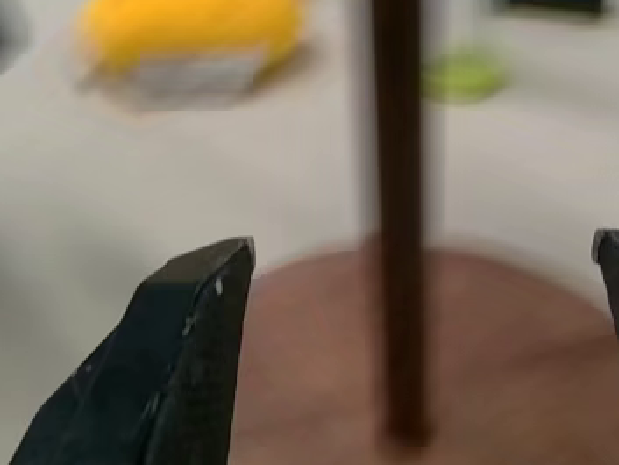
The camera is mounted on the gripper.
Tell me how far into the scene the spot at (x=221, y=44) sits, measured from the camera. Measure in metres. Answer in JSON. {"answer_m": 0.349}
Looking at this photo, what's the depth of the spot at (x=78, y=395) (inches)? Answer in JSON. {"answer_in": 2.7}
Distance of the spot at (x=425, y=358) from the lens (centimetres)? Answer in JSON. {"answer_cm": 14.7}
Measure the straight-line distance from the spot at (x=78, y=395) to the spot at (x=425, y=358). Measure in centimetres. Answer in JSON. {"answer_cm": 9.2}
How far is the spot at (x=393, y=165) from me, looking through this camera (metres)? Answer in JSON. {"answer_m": 0.110}
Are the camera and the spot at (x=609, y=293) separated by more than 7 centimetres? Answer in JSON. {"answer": true}
